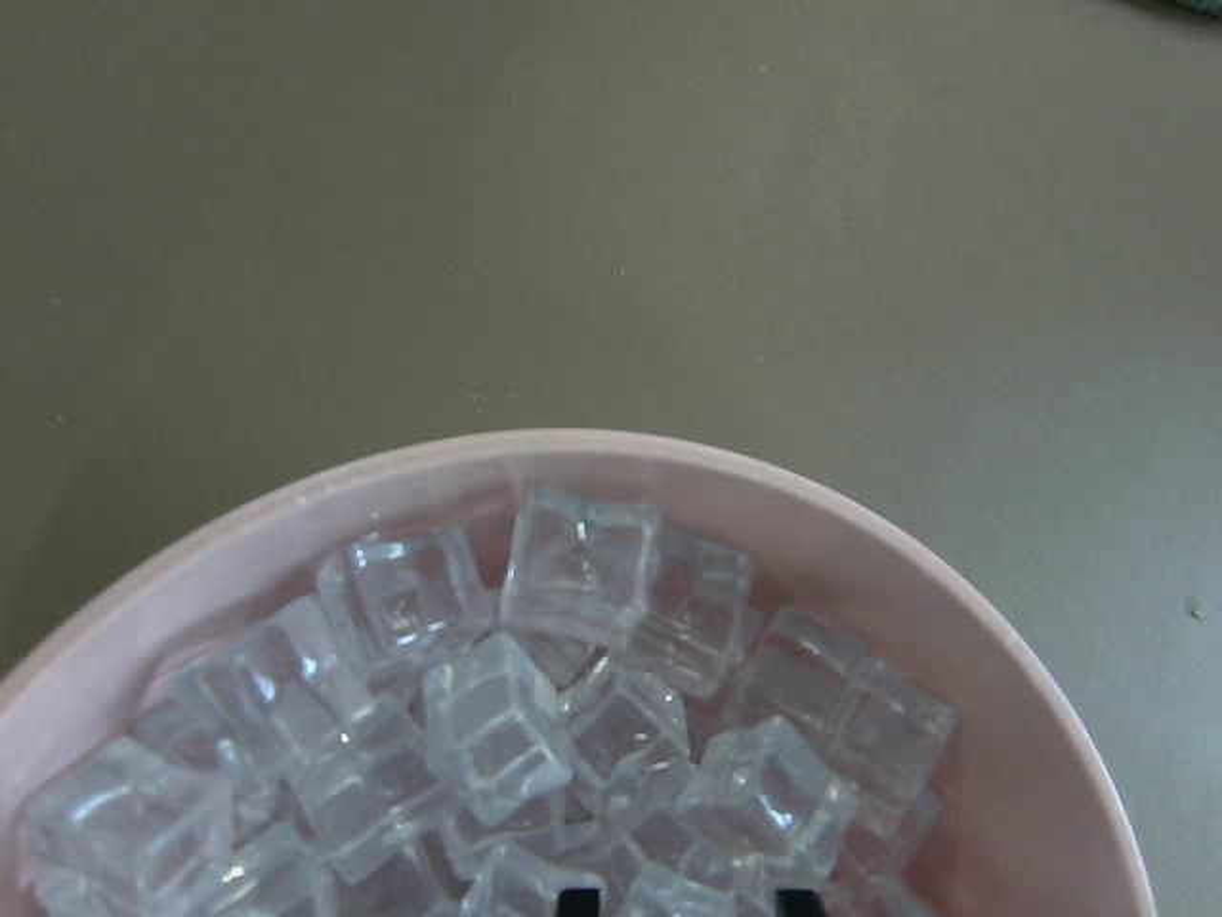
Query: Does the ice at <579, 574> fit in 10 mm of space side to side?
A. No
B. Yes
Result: A. No
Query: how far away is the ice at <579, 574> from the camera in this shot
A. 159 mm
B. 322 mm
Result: A. 159 mm
